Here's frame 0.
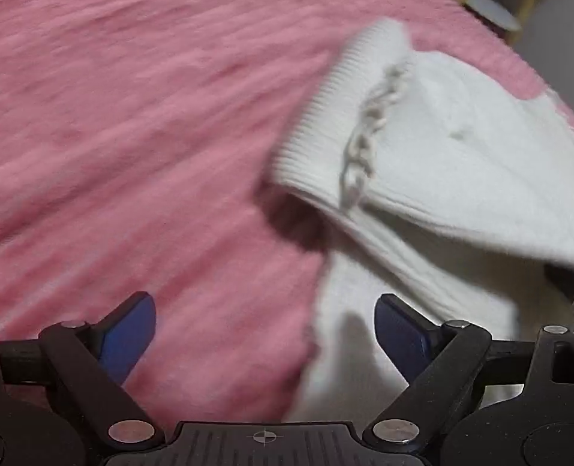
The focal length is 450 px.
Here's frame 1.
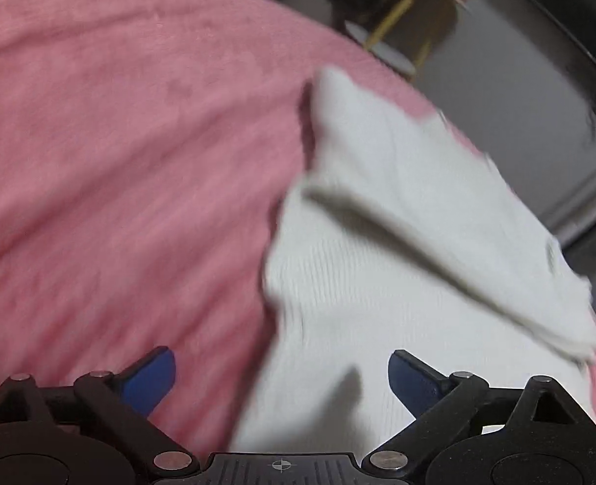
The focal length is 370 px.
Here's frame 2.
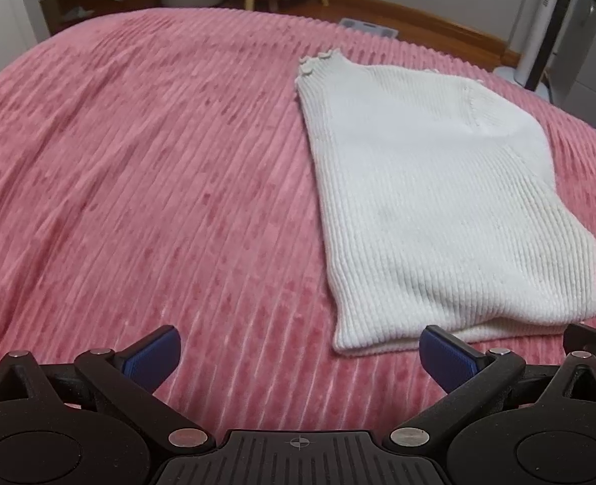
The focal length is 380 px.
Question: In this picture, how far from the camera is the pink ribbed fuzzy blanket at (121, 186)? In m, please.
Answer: 0.305 m

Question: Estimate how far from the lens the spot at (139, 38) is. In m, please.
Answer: 0.432 m

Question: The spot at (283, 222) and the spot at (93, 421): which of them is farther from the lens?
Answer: the spot at (283, 222)

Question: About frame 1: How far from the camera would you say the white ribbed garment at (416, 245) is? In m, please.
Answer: 0.249 m

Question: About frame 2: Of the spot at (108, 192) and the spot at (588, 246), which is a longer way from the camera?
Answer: the spot at (108, 192)

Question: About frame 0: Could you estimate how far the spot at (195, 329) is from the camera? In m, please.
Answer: 0.152 m

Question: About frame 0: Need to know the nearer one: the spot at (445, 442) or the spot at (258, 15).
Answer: the spot at (445, 442)

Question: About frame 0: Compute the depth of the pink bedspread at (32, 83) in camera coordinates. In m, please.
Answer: 0.172 m

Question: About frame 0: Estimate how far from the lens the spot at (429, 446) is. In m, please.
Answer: 0.064 m

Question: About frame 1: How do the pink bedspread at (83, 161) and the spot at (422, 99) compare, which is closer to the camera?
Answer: the pink bedspread at (83, 161)

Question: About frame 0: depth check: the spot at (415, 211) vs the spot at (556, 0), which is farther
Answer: the spot at (556, 0)

